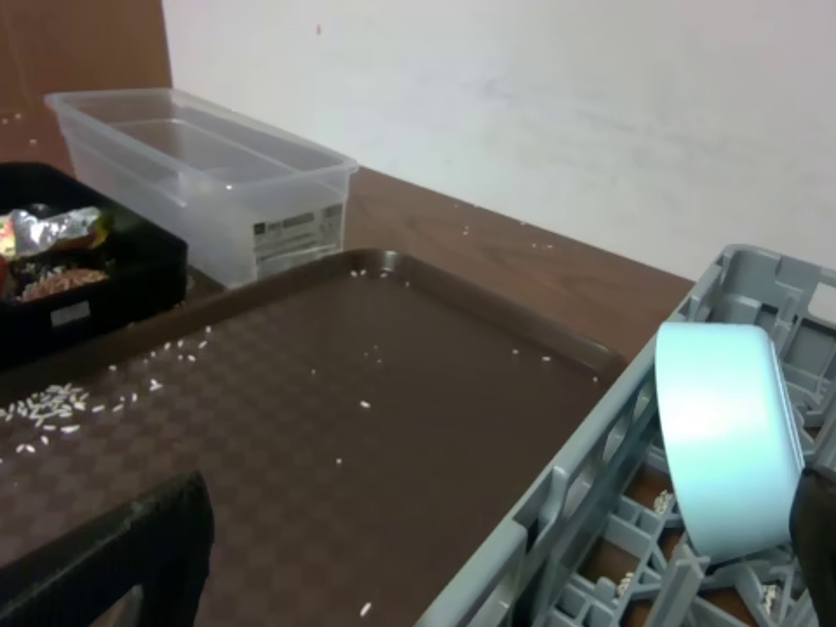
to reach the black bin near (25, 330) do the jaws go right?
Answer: No.
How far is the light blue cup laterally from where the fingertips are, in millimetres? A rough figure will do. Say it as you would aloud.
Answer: Right by ninety millimetres.
